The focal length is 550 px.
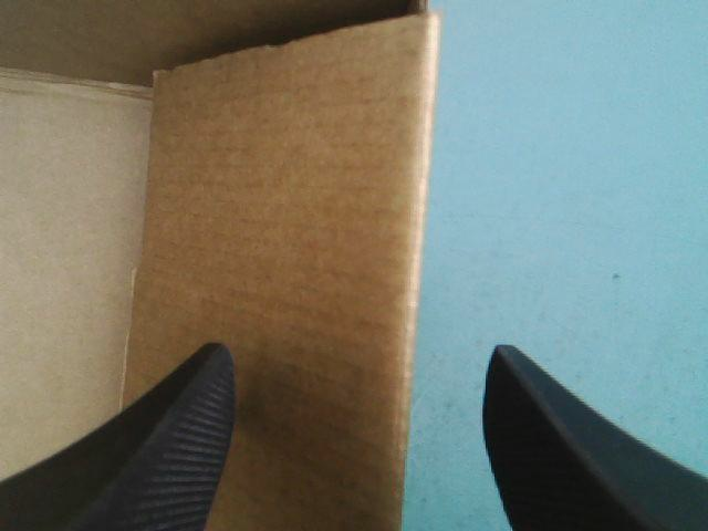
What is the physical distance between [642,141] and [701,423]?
117 millimetres

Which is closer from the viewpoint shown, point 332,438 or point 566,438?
point 566,438

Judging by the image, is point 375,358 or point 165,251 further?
point 165,251

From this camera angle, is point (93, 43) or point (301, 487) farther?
point (93, 43)

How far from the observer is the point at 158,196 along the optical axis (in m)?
0.16

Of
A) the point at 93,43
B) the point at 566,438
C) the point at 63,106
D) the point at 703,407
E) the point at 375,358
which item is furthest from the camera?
the point at 703,407

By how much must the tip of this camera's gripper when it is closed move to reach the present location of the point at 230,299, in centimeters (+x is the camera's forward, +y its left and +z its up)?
(1.2, 3.1, 1.8)

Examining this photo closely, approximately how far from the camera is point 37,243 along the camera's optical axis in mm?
190

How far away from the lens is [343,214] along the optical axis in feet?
0.36

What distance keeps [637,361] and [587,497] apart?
0.551ft

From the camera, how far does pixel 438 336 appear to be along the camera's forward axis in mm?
209

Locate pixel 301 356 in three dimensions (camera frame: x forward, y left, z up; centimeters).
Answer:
(11.6, 1.1, -2.5)

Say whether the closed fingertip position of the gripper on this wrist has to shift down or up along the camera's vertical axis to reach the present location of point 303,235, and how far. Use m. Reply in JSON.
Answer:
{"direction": "up", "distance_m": 0.033}

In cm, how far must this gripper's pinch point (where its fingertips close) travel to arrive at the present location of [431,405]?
9.6

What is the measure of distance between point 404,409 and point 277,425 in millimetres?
35

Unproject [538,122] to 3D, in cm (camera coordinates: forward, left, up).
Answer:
(21.6, -7.3, 4.6)

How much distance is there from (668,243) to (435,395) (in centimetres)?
11.2

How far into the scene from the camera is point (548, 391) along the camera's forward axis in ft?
0.32

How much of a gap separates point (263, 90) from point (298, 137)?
0.73 inches

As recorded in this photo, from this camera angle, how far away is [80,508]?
0.204 feet

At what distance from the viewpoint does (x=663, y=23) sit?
0.22 m

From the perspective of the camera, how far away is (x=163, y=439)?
82 mm

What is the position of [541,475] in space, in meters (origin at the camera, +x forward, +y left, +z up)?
(0.091, -0.031, -0.039)

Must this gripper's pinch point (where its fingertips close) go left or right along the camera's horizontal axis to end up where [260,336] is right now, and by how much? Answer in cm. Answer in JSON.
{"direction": "left", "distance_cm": 2.3}

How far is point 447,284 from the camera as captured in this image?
210 mm

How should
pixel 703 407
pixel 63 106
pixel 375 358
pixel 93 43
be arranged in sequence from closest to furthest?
pixel 375 358 < pixel 93 43 < pixel 63 106 < pixel 703 407

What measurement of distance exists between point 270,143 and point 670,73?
0.18m
